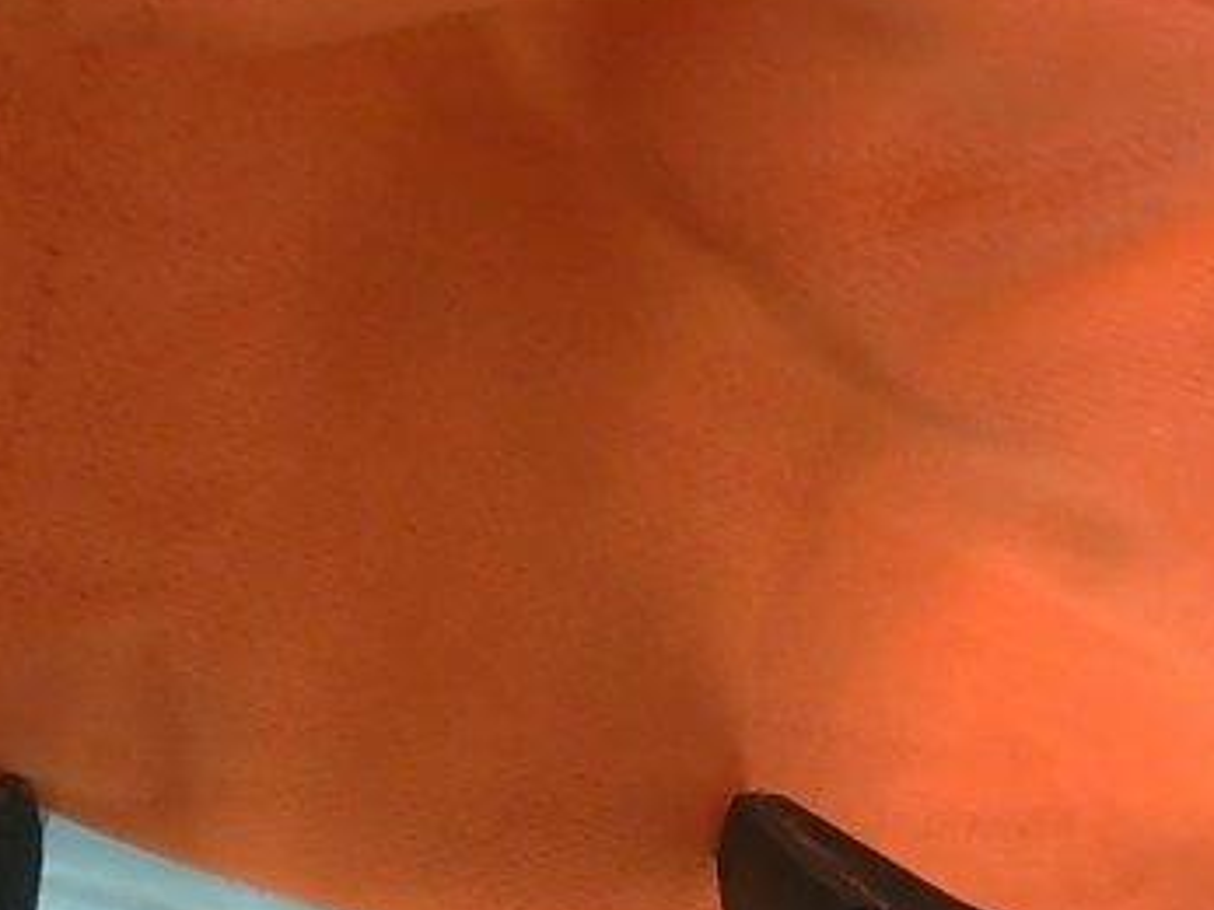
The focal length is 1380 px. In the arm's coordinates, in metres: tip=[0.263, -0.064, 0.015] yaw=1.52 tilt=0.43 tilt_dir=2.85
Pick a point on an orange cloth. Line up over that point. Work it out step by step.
Orange cloth: pixel (474, 341)
Where the gripper would land: (387, 814)
Offset right in the image ~ 0.009 m
Offset up in the image ~ 0.052 m
Image right, in the arm's axes = (cos(yaw), sin(yaw)) = (cos(1.52), sin(1.52)) = (0.051, 0.999)
Image up, in the arm's axes = (-sin(yaw), cos(yaw)) = (-0.999, 0.051)
Move = offset right * image right + offset up * image up = 0.009 * (0.051, 0.999) + 0.052 * (-0.999, 0.051) = (-0.051, 0.012) m
Goal = tip + move = (0.263, -0.064) + (-0.051, 0.012) = (0.212, -0.052) m
Distance to move = sqrt((-0.051)**2 + 0.012**2) = 0.052 m
Already lined up (within 0.02 m)? 0.052 >= 0.02, so no
